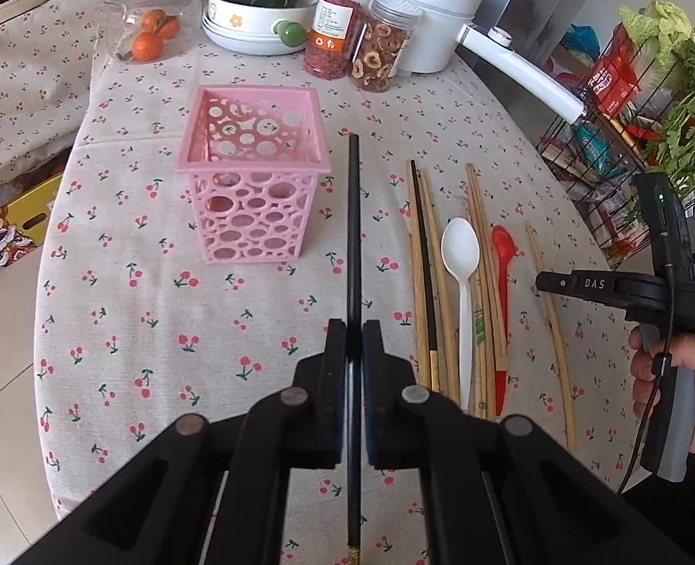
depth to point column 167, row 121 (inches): 10.3
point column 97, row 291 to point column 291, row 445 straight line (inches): 8.0
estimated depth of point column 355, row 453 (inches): 4.6
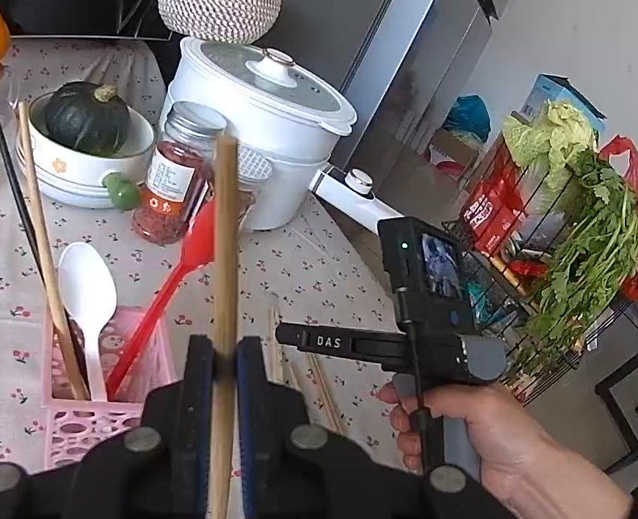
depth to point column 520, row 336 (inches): 23.7
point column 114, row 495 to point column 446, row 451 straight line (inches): 9.5
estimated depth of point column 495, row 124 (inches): 104.2
